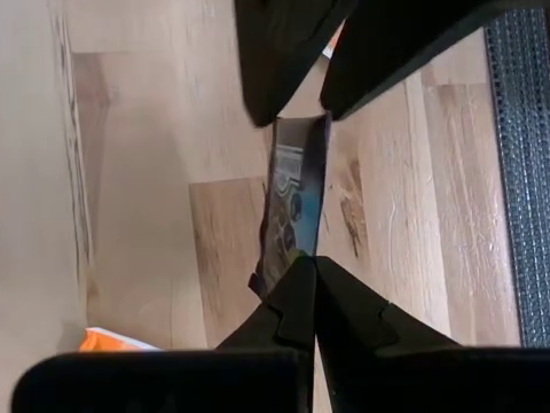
Between pixel 7,303 and pixel 478,313, the nearer to the camera turns out to be pixel 7,303.
Between pixel 93,256 and pixel 496,238, the nearer to the camera turns out to be pixel 93,256.
Between pixel 7,303 and pixel 496,238, the distance is 0.248m.
Pixel 204,139 lies at a distance from pixel 186,113 of about 0.015m.
Taking depth into account, pixel 93,256 and pixel 138,196 are 0.032m apart.
